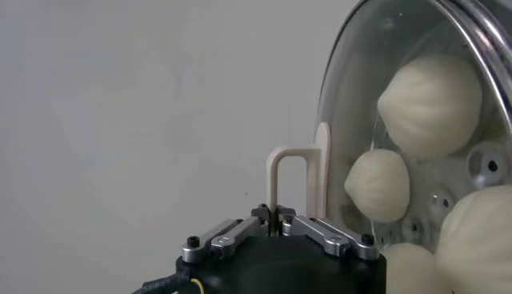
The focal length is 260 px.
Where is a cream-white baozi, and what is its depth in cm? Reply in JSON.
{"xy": [429, 103], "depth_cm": 18.6}
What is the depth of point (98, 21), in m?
0.484
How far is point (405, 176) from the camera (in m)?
0.249
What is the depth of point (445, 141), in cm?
19.1
